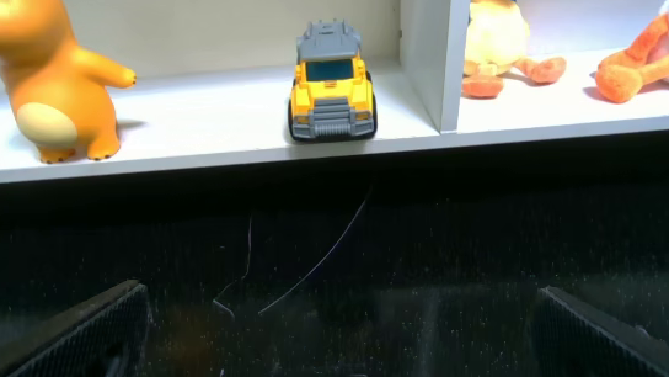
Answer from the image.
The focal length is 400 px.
In terms of distance to the camera, between the orange dinosaur @ (42, 65) and the point at (177, 210) the larger belongs to the point at (177, 210).
Seen from the camera, the yellow toy truck @ (332, 80) lies at a depth of 0.30 m.
Along the camera's viewing axis, the thin pale scratch @ (317, 264) is 0.33 m out.
Of the point at (10, 176) and the yellow plush duck @ (498, 31), the more remote from the camera is the yellow plush duck @ (498, 31).
